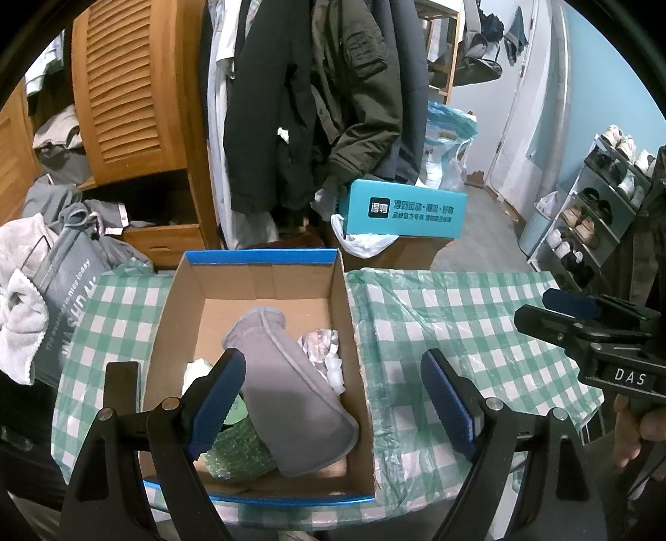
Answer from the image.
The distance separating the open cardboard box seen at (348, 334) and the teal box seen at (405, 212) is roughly 432 mm.
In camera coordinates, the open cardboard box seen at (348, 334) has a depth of 284 mm.
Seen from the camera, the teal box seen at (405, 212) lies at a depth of 618 mm.
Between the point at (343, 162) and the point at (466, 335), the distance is 441 mm.
